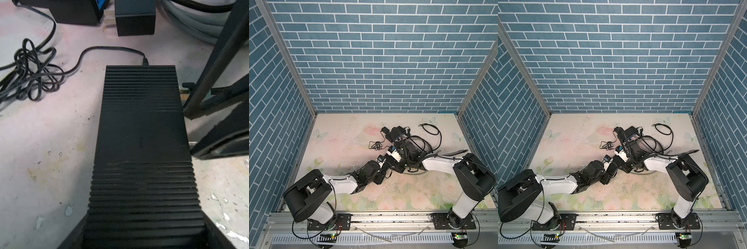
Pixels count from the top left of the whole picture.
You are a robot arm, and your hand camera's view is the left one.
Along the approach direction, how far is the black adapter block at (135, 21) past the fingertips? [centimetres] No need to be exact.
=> ~15 cm
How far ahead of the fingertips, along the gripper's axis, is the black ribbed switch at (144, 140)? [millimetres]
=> ~26 mm
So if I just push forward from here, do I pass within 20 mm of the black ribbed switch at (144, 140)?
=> no
